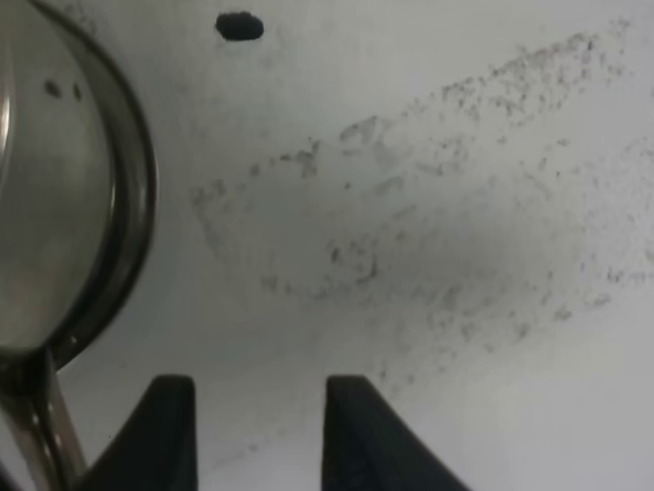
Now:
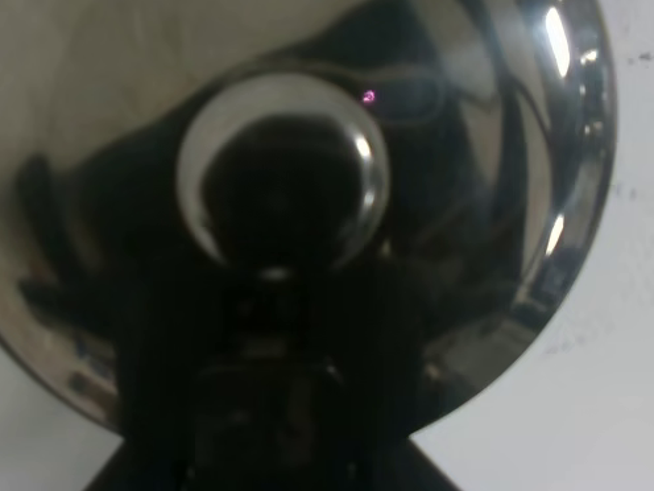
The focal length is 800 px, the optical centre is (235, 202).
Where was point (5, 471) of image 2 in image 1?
out of view
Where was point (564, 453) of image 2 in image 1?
out of view
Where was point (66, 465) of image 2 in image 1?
out of view
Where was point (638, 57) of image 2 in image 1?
[277, 156]
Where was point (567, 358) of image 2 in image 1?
[242, 471]
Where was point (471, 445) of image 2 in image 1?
out of view
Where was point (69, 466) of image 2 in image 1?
out of view
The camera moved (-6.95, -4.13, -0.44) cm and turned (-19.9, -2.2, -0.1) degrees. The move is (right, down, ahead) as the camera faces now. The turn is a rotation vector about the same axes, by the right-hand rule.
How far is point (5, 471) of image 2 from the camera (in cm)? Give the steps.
Match in image 1: out of view, so can't triangulate
Estimated depth ≈ 20.2 cm
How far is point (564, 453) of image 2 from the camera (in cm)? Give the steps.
Match in image 1: out of view, so can't triangulate
Estimated depth ≈ 19.6 cm
